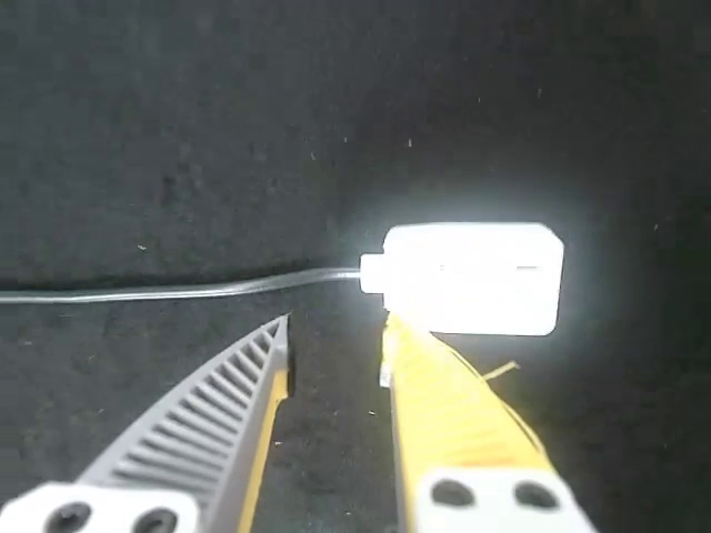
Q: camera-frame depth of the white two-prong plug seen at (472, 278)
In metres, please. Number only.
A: 0.145
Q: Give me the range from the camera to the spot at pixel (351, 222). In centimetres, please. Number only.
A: 16.1
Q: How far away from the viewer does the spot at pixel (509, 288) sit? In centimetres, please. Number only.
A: 14.5
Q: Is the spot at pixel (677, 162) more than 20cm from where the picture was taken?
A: no
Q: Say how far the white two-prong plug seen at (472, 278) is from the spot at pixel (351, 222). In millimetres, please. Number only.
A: 42
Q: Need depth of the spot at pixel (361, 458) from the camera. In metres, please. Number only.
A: 0.182
